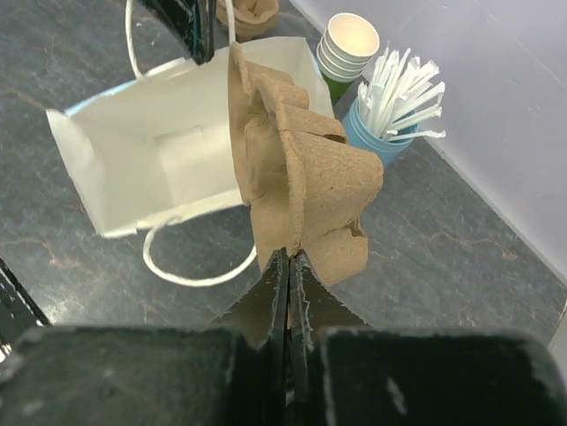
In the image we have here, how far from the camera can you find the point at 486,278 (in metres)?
0.683

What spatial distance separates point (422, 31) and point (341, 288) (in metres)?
0.487

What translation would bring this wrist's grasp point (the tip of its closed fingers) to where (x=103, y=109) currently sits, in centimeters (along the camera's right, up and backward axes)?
(-14.9, 10.1, -16.4)

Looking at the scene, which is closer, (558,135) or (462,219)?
(558,135)

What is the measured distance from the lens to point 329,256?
0.542 feet

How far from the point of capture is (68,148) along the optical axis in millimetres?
310

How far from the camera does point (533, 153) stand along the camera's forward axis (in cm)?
66.2

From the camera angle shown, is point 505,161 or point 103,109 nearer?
point 103,109

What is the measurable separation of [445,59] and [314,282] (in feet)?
2.344

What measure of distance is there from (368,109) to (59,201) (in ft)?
1.467

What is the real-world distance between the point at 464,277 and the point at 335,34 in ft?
1.537

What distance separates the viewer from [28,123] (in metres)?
0.576

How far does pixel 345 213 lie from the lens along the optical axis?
0.157 metres

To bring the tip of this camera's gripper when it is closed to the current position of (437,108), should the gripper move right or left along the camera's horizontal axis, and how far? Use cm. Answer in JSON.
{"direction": "right", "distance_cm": 21.7}

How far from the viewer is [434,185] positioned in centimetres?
73.5

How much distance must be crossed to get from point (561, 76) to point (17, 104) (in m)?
0.828

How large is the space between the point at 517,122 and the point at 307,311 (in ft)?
2.368

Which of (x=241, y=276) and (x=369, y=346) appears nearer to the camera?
(x=369, y=346)

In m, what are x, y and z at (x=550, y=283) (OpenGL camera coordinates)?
(0.516, -0.136, -0.719)

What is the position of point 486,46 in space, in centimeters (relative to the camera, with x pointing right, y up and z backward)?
(33.9, 27.7, -62.5)

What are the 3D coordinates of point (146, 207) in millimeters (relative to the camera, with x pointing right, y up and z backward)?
(-124, 5, -350)

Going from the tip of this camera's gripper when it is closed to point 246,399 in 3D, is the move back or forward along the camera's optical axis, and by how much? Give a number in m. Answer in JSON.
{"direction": "back", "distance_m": 0.106}

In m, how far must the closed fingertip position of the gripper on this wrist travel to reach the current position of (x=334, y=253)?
0.026

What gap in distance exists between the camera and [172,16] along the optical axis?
274mm

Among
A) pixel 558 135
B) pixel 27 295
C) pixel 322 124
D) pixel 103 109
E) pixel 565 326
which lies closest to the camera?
pixel 322 124

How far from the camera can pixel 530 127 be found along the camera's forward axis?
64.4 centimetres

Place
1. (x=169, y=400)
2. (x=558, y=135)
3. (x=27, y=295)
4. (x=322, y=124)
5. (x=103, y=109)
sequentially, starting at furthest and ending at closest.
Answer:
(x=558, y=135)
(x=27, y=295)
(x=103, y=109)
(x=322, y=124)
(x=169, y=400)
